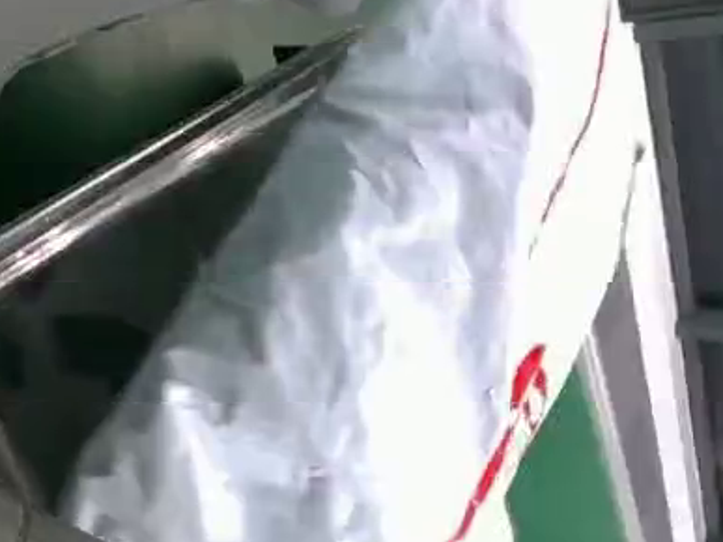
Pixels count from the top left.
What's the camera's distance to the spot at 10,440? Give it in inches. around 8.7 in
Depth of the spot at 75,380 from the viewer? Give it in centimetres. around 24.0 cm
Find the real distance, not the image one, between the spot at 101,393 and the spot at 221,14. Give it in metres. around 0.207 m
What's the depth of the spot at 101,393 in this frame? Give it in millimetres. around 249 mm
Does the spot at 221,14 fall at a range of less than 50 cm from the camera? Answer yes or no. yes
